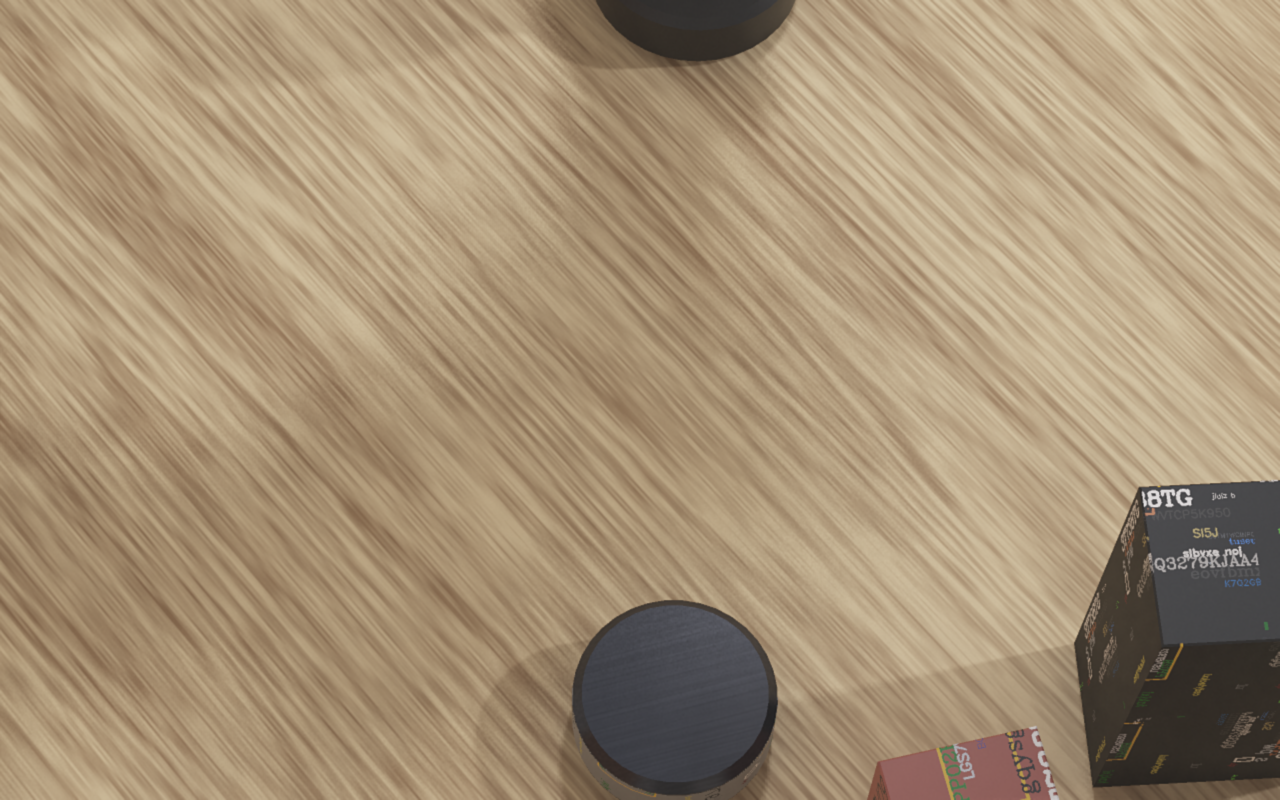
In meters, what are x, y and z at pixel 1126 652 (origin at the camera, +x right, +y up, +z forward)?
(0.190, -0.098, 1.182)

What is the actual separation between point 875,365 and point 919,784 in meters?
0.226

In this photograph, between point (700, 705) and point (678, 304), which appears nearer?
point (700, 705)

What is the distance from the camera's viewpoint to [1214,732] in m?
1.210

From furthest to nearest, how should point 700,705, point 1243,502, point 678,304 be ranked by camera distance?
point 678,304 > point 700,705 > point 1243,502

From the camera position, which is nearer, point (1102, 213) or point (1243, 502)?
point (1243, 502)

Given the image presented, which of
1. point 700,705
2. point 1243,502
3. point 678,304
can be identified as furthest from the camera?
point 678,304

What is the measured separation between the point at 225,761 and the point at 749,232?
33.7 cm

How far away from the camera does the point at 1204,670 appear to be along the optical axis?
1.142 m

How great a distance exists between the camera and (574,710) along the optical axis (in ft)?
4.087

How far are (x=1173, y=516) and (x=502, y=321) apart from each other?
1.149 feet

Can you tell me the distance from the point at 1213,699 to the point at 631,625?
24.2 cm

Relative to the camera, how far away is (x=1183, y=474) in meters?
1.330

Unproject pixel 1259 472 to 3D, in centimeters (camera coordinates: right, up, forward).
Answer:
(27.2, -3.2, 133.1)

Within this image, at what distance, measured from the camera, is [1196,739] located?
3.993ft

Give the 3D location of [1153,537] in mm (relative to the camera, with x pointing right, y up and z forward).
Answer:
(192, -51, 1134)

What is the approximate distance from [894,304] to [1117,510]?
13.7cm

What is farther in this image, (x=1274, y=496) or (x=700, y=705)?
(x=700, y=705)

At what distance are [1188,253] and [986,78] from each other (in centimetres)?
12.7

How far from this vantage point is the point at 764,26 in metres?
1.405

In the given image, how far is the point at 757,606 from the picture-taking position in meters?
1.300

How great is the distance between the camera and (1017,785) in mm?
1199

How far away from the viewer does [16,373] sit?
4.400 ft
